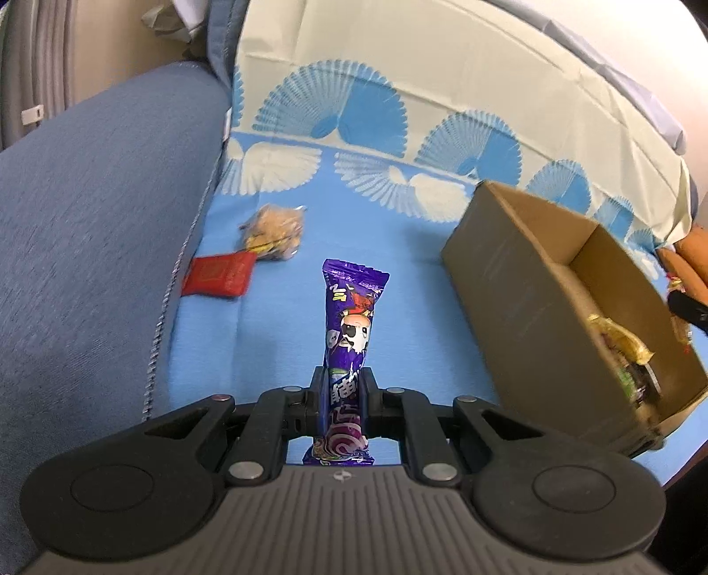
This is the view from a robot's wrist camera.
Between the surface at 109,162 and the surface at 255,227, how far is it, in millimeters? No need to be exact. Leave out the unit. 185
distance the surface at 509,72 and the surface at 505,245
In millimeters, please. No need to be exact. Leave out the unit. 469
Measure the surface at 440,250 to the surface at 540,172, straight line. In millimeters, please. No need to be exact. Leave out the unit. 428
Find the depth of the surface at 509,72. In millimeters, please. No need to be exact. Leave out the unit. 491
